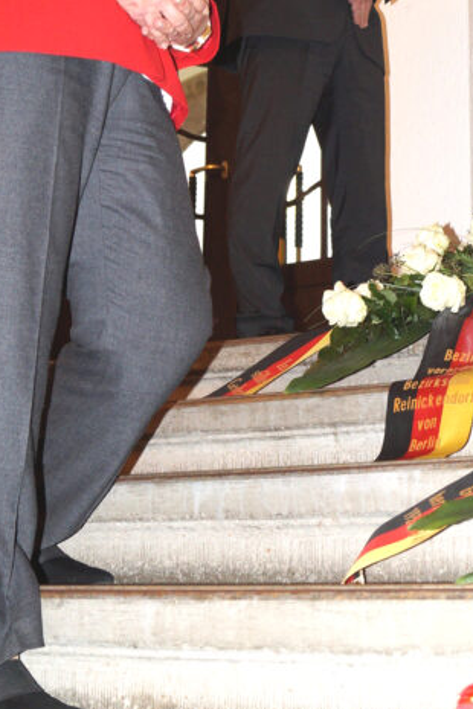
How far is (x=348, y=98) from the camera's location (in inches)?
120

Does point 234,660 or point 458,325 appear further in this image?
point 458,325

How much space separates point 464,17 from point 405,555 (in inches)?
106

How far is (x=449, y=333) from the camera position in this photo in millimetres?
2012

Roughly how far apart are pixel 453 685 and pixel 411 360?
3.47 ft

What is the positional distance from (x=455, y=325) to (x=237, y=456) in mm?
403

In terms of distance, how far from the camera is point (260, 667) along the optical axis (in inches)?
51.7

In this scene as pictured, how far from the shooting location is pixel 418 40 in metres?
3.89

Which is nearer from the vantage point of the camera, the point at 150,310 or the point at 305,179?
the point at 150,310

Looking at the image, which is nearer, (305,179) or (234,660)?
(234,660)

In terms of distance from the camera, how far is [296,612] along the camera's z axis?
4.25ft

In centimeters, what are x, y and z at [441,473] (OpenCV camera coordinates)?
(24, 14, 150)

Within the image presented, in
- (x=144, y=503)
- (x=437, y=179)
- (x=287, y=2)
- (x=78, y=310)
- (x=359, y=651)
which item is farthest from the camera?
(x=437, y=179)

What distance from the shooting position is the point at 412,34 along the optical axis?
3.90 meters

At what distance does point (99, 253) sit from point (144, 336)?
0.35ft

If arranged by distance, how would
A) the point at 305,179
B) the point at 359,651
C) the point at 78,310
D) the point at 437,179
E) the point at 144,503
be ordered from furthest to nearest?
the point at 305,179
the point at 437,179
the point at 144,503
the point at 78,310
the point at 359,651

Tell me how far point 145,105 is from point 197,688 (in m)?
0.64

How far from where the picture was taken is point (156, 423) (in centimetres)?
212

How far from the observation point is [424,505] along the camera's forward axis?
1255 mm

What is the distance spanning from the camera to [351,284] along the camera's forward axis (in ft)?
9.63

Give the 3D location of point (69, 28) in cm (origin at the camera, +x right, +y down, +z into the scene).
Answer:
(-18, -34, 138)

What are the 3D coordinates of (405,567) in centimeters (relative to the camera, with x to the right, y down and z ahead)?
(19, 24, 146)

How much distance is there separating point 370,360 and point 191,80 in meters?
3.23
